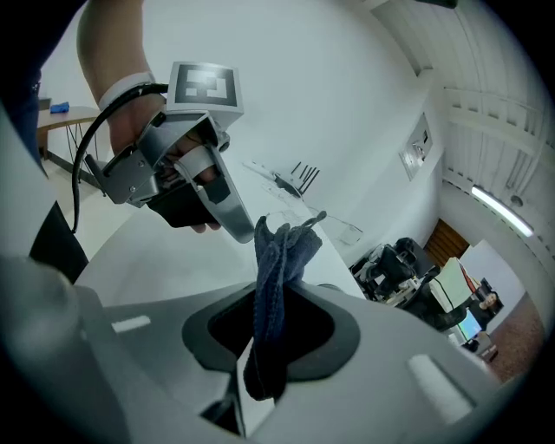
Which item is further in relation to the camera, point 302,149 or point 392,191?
point 392,191

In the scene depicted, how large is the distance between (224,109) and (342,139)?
1.135 meters

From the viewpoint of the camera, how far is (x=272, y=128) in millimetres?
798

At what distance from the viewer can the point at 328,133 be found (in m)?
0.863

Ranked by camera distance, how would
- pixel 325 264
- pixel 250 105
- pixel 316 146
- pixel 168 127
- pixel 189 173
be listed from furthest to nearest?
pixel 316 146 > pixel 250 105 > pixel 325 264 > pixel 189 173 > pixel 168 127

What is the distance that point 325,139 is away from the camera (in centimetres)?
88.4

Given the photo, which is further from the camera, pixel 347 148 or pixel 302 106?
pixel 347 148

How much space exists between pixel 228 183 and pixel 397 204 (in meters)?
1.756

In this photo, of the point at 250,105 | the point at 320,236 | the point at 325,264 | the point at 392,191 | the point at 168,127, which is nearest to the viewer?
the point at 168,127

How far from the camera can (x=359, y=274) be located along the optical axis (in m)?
1.895

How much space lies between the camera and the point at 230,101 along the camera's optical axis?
0.092 metres

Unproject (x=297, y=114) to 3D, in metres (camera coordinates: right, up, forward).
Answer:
(0.151, 0.710, 0.764)

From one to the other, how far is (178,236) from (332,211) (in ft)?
3.596

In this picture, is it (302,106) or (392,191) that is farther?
(392,191)

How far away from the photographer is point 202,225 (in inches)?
6.06

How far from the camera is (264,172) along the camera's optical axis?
0.830 m

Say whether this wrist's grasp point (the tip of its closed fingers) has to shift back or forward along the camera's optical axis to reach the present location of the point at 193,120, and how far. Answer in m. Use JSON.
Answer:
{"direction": "back", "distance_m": 0.032}

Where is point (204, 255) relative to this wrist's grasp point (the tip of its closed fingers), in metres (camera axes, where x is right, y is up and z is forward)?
(-0.104, -0.005, 0.081)

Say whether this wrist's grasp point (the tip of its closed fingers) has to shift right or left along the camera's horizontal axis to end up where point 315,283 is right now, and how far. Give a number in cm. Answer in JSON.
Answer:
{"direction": "right", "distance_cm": 9.9}

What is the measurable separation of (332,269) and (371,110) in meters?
1.301

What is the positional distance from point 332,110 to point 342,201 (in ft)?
2.390

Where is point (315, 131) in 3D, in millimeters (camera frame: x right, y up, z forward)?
(295, 638, 844)

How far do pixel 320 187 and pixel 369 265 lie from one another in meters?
1.469

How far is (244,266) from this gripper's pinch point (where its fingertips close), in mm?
121

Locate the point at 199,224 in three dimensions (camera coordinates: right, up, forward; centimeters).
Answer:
(-9.1, -0.7, 14.7)

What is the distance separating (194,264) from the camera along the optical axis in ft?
0.547

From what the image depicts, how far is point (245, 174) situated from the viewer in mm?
639
